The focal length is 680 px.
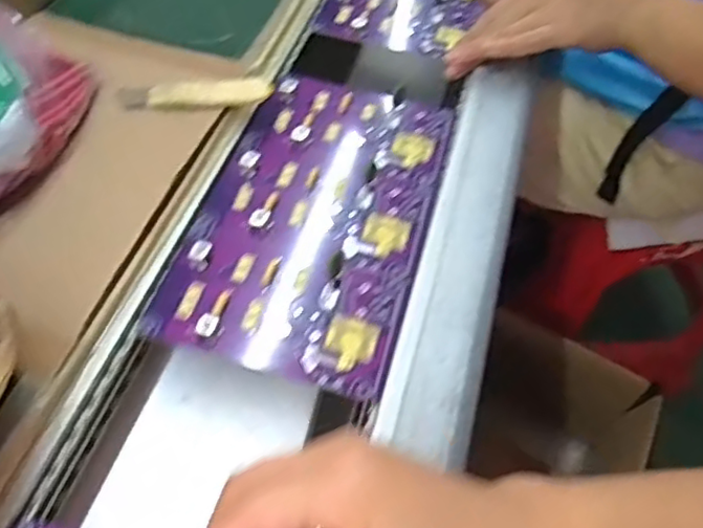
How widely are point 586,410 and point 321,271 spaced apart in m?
0.777

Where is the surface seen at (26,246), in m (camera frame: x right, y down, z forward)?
(-0.195, -0.011, 0.401)

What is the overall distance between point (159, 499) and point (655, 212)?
26.93 inches

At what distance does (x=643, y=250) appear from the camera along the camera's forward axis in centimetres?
92.7

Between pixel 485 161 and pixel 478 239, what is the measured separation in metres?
0.074

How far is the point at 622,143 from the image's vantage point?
766mm

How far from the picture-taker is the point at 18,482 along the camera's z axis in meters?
0.323

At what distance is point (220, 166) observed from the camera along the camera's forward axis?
1.486ft

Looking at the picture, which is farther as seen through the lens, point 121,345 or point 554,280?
point 554,280

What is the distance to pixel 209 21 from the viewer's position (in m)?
0.558

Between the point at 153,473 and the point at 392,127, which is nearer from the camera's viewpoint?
the point at 153,473

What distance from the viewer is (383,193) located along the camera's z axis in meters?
0.459

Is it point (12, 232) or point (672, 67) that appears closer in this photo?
point (12, 232)

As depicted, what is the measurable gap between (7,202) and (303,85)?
0.743ft

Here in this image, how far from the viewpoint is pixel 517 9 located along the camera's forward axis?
0.523 meters

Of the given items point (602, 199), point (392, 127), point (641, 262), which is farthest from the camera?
point (641, 262)

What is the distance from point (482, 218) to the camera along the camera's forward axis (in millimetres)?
434

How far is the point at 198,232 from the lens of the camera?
42.7cm

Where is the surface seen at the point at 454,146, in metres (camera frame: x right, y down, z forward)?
(0.074, -0.086, 0.489)

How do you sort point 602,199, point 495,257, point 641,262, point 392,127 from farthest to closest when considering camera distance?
1. point 641,262
2. point 602,199
3. point 392,127
4. point 495,257

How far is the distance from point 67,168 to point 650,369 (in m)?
1.093

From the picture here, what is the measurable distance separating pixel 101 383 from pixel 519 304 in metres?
0.844

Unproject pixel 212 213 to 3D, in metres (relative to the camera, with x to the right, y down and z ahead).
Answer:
(-0.091, -0.033, 0.437)
